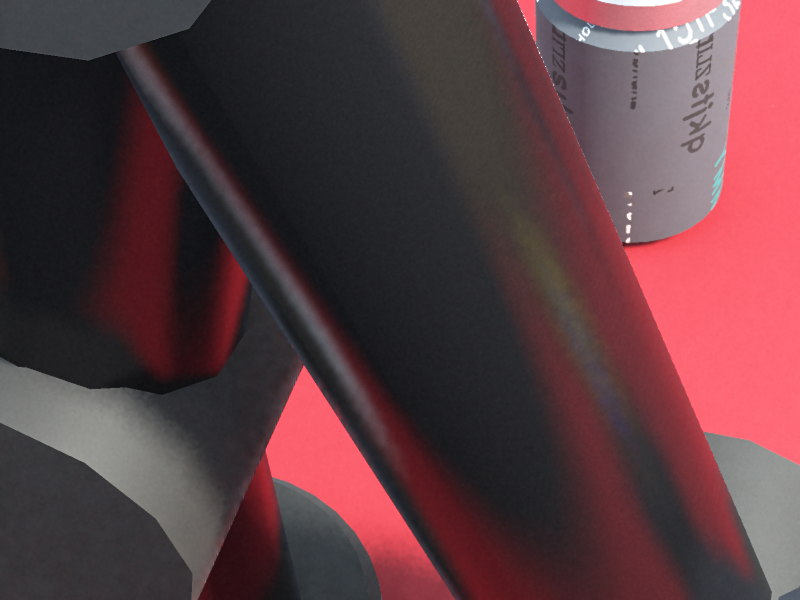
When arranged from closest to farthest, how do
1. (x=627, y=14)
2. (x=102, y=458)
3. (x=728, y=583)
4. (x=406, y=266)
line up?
1. (x=406, y=266)
2. (x=102, y=458)
3. (x=728, y=583)
4. (x=627, y=14)

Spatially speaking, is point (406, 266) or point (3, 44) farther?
point (406, 266)

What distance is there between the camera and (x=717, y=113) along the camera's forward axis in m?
0.596

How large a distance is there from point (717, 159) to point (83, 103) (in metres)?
0.388

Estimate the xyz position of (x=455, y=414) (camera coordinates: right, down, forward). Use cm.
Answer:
(1.1, 2.3, 30.7)

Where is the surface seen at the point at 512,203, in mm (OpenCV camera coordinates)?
(21, -18, 285)

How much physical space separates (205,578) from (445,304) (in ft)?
0.409

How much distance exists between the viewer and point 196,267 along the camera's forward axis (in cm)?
32.6

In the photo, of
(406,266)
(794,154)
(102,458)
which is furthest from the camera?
(794,154)

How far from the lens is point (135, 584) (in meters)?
0.371

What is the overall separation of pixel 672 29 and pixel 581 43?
3.3cm

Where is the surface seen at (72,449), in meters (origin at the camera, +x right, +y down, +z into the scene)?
(-0.070, 0.032, 0.336)

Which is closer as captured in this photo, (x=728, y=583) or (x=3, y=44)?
(x=3, y=44)

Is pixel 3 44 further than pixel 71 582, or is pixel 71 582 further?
pixel 71 582

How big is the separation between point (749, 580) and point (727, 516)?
2.2 centimetres

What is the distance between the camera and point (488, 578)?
1.136ft

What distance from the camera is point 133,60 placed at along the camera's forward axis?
0.863 ft

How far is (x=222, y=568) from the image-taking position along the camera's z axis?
424 mm

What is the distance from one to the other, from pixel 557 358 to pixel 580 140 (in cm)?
30.6

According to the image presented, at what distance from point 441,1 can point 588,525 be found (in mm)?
125

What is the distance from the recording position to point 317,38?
0.252 m

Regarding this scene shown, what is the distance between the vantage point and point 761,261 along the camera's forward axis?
24.61 inches

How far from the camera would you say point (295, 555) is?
0.508 m
